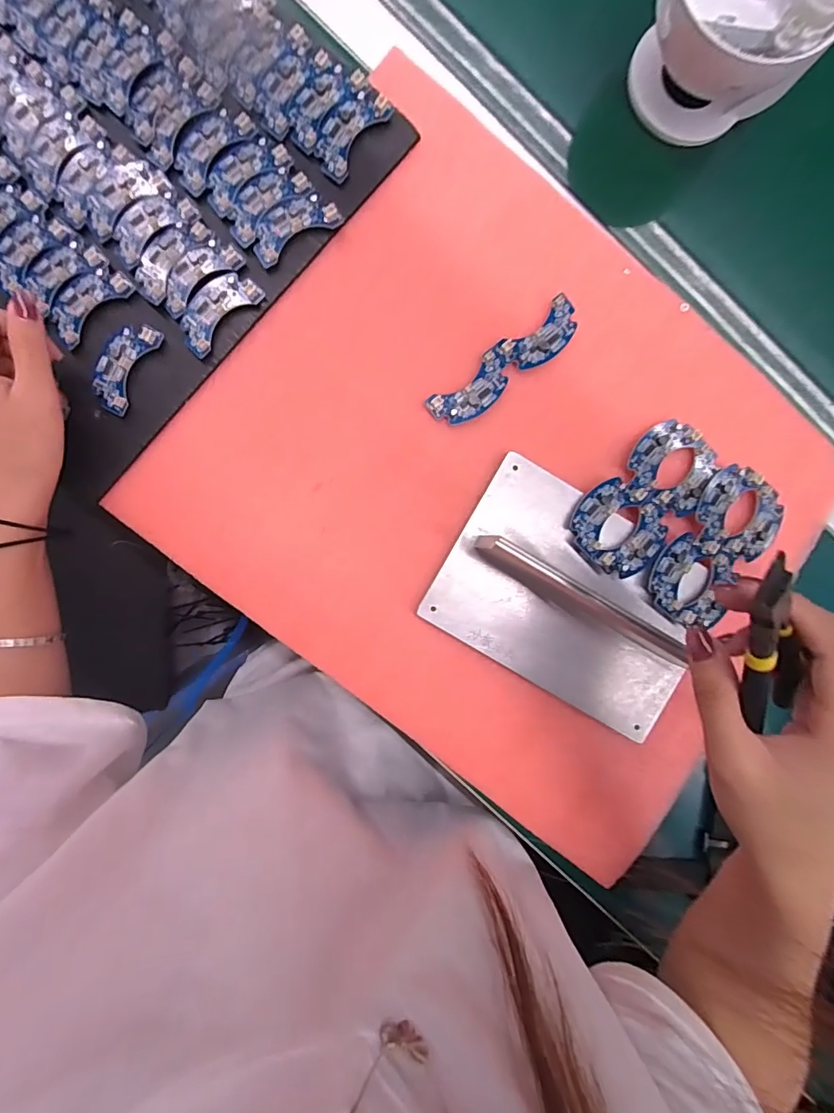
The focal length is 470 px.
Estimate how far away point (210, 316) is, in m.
0.330
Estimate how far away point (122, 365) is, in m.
0.331
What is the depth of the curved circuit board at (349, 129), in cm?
33.0
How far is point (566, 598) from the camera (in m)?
0.340
